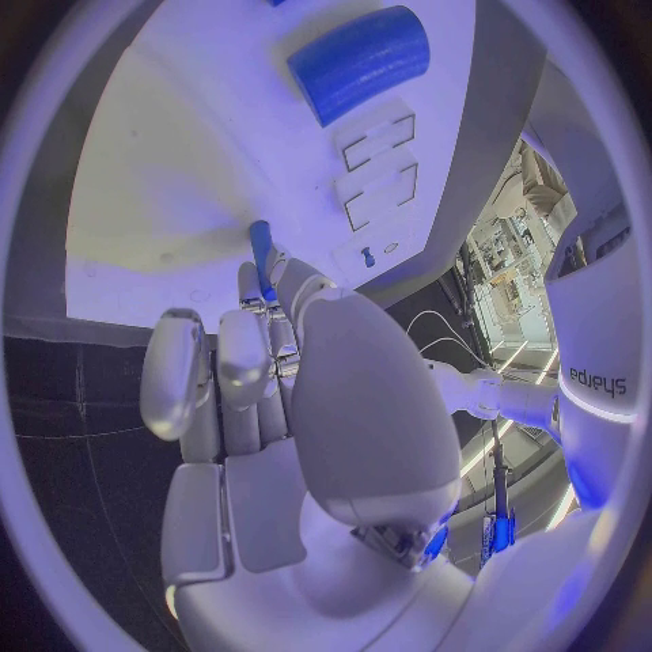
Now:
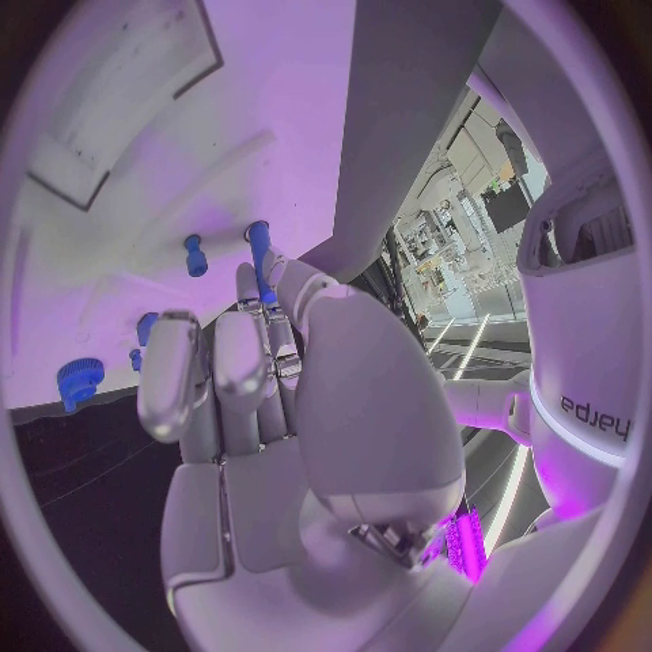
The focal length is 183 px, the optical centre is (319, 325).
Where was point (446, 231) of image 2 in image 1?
[522, 241]
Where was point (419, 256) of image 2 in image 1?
[494, 266]
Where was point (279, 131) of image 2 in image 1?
[414, 204]
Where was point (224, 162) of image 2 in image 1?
[391, 216]
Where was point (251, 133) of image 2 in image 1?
[404, 206]
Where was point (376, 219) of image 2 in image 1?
[454, 238]
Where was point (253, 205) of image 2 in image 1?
[393, 234]
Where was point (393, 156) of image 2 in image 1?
[466, 202]
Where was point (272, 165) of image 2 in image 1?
[407, 217]
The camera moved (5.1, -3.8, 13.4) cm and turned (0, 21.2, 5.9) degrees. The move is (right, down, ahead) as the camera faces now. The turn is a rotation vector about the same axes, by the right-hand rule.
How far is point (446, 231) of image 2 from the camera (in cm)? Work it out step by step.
In image 1: (522, 241)
Lens distortion: too large to triangulate
Depth by eye: about 255.5 cm
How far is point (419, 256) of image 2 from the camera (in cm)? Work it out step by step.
In image 1: (494, 266)
Lens distortion: too large to triangulate
Depth by eye: about 293.8 cm
